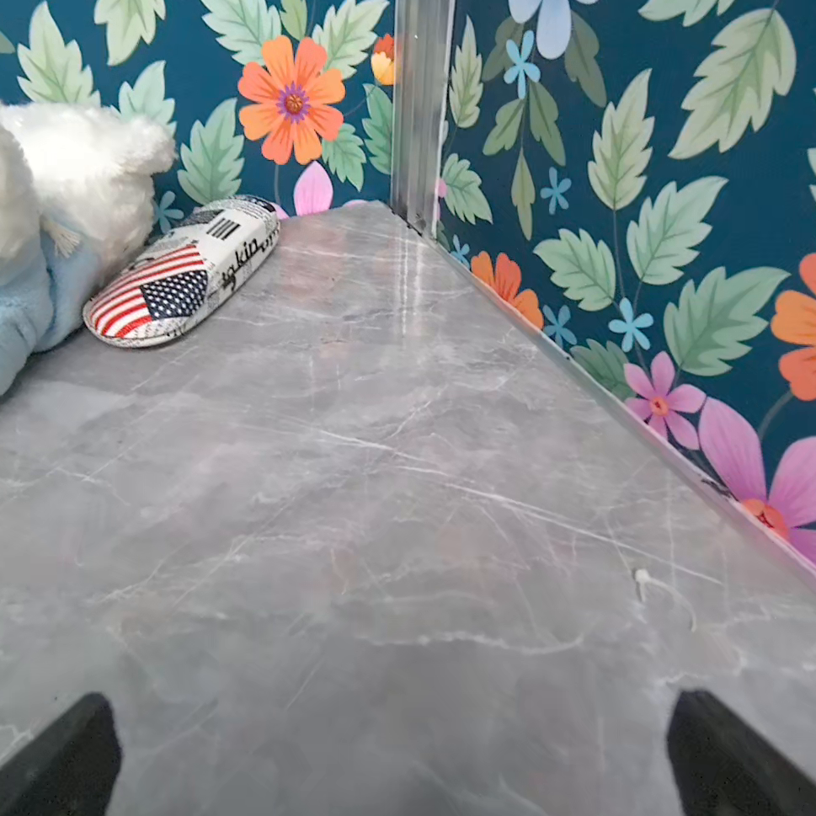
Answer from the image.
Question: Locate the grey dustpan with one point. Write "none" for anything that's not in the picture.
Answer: none

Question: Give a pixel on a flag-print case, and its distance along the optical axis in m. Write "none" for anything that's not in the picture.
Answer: (x=185, y=275), 0.339m

